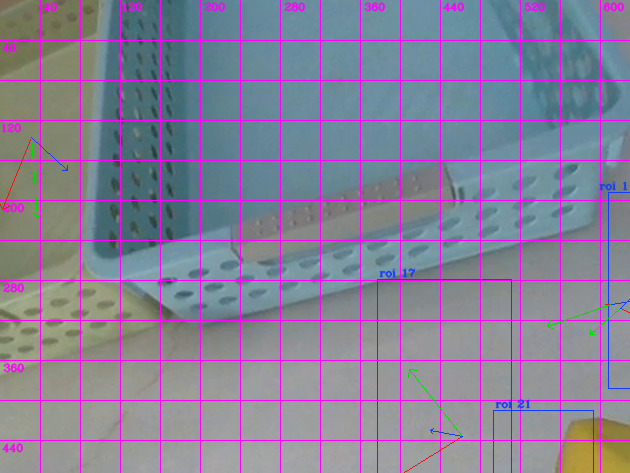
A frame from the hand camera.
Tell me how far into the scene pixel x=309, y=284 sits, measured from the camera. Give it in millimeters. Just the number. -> 279
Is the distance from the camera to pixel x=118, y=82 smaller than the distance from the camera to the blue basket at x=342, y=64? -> yes
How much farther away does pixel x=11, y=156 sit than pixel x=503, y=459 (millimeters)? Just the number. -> 182
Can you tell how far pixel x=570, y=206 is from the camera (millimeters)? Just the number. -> 254
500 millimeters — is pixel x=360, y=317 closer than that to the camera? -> yes
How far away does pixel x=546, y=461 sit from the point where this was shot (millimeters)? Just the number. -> 239
